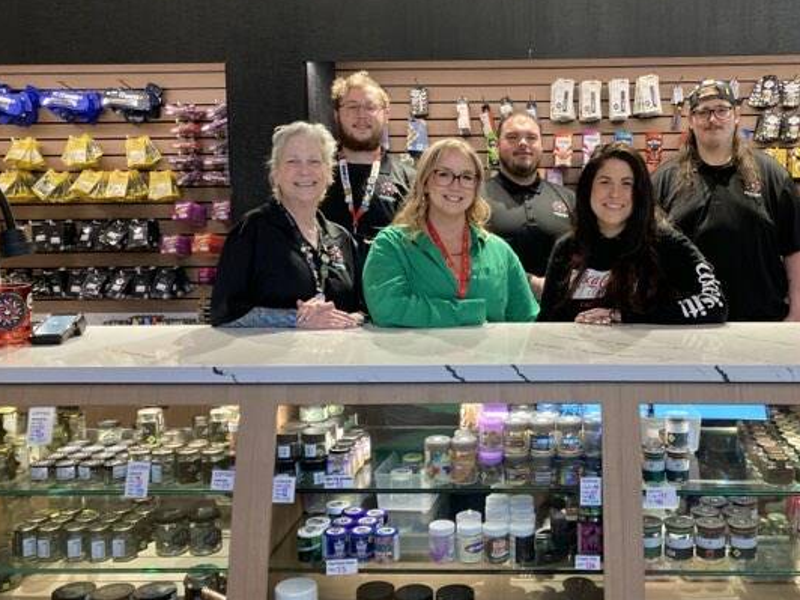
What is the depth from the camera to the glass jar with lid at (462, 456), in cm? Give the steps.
Edge pixels: (464, 428), (464, 484)
Real size parallel to the image plane ~ 14.2 cm
Size in pixels = 484 - 428 = 56 px
Focal length ~ 820 px
Depth = focal length * real size / size in pixels = 820 * 14.2 / 56 = 207.9 cm
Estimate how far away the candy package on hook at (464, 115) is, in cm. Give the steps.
Edge pixels: (462, 98), (465, 136)
Real size parallel to the image plane ~ 23.2 cm
Size in pixels = sqrt((465 - 462)**2 + (136 - 98)**2) = 38 px
Depth = focal length * real size / size in pixels = 820 * 23.2 / 38 = 500.6 cm
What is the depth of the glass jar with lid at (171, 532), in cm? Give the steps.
Edge pixels: (170, 508), (170, 556)
Real size parallel to the image plane ~ 12.8 cm
Size in pixels = 556 - 508 = 48 px
Depth = focal length * real size / size in pixels = 820 * 12.8 / 48 = 218.7 cm
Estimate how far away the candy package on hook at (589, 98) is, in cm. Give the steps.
Edge pixels: (590, 79), (589, 122)
Real size parallel to the image plane ~ 25.4 cm
Size in pixels = sqrt((590 - 589)**2 + (122 - 79)**2) = 43 px
Depth = focal length * real size / size in pixels = 820 * 25.4 / 43 = 484.4 cm
